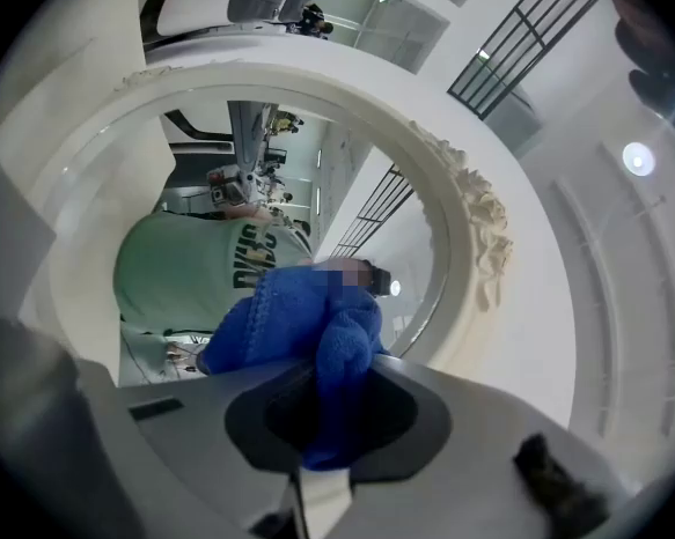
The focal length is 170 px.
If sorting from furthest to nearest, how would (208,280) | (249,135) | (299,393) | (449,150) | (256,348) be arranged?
(249,135) → (208,280) → (449,150) → (256,348) → (299,393)

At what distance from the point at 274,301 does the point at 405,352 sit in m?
0.12

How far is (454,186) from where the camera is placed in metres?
0.20

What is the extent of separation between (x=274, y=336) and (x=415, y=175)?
0.29 meters

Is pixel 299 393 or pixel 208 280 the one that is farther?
pixel 208 280

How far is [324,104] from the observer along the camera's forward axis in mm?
243

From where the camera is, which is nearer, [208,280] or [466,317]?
[466,317]

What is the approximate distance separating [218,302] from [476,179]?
651mm

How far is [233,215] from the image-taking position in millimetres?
615

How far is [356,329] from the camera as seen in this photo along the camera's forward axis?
9.6cm

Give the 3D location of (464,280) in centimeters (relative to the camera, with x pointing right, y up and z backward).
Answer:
(12.5, -1.1, -14.9)

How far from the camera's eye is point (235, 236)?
1.797ft

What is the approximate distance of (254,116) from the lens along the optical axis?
2.073 ft

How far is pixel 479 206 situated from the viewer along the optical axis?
18.0 cm

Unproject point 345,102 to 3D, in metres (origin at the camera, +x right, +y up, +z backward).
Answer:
(0.012, 0.288, -0.230)

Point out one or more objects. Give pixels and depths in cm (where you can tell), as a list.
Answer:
- glass (257, 169)
- cloth (303, 318): 11.2 cm

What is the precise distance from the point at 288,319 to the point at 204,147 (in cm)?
100.5

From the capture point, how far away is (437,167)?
0.692 feet
